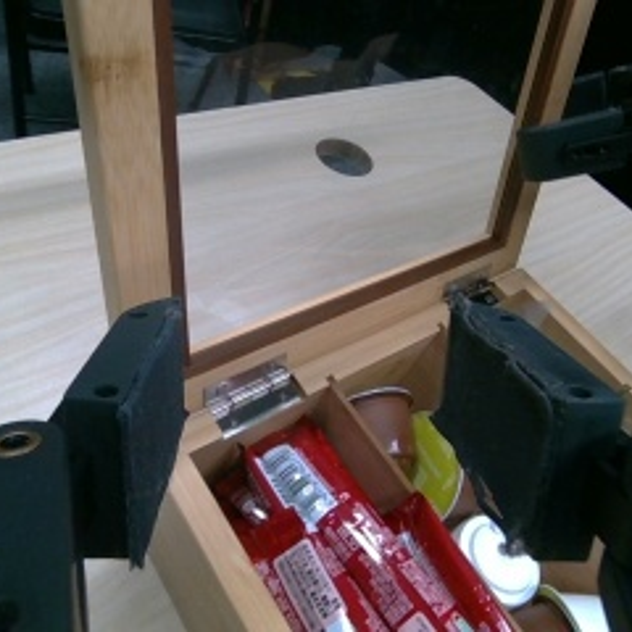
From this view, does the metal hinge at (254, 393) appear wider than 3.4 centimeters? Reply YES or NO. NO
Compared to the metal hinge, is the lid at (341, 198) down or up on screen? up
